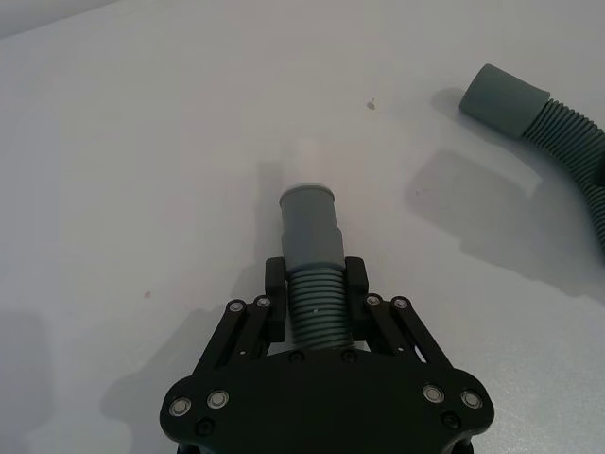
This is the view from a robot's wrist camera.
Which sits further from the lens, the white-tipped cuff seen at (312, 227) or the surface at (142, 130)?
The surface at (142, 130).
Which sits further from the lens, the surface at (234, 188) or the surface at (360, 425)?
The surface at (234, 188).
Which sits further from the lens, the surface at (261, 78) or the surface at (149, 357)?
The surface at (261, 78).
